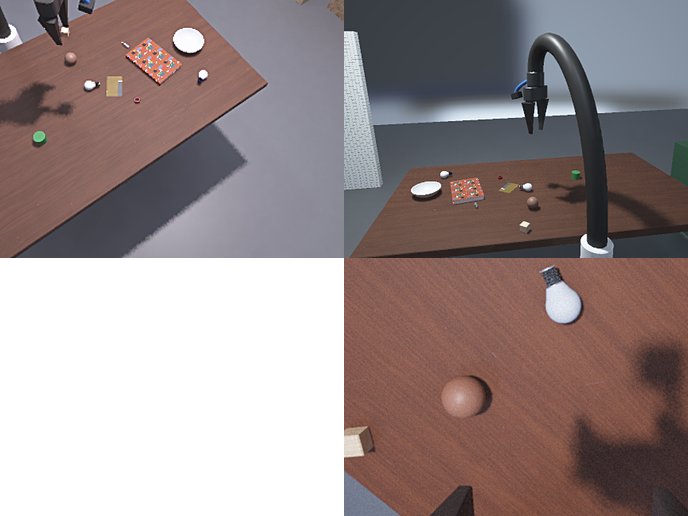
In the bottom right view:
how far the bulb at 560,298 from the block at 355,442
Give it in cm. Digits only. 26.0
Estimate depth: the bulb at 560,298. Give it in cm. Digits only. 34.4
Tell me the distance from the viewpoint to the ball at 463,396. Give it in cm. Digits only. 37.3
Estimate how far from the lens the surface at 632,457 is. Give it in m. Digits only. 0.418
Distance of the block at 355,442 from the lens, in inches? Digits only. 16.5
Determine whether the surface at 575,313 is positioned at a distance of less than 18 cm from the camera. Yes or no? no
